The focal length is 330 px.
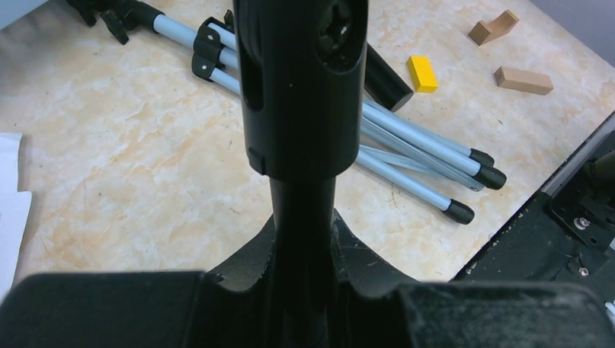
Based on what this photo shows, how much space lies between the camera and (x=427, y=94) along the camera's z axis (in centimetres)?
41.2

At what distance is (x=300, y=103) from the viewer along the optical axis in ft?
0.23

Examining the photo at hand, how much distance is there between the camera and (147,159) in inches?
11.90

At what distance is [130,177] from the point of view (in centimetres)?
29.2

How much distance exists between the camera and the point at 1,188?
26.1 centimetres

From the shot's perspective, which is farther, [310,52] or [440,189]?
[440,189]

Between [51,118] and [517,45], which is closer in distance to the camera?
[51,118]

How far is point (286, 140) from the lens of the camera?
75 millimetres

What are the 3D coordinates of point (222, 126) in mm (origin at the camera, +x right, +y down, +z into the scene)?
(-86, -48, 334)

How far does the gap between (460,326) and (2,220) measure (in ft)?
1.10

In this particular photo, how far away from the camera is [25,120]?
0.30m

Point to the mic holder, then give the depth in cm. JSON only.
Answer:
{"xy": [299, 81], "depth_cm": 6.8}

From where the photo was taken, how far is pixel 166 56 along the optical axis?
360mm

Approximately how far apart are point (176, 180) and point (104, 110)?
0.341 ft

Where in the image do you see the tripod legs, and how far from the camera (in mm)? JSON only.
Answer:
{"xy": [413, 142], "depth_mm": 307}

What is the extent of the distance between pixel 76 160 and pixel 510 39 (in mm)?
595

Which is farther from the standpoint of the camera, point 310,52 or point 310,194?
point 310,194

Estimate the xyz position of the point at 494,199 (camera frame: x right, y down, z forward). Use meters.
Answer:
(0.205, 0.027, 0.358)

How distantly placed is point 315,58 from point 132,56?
14.10 inches
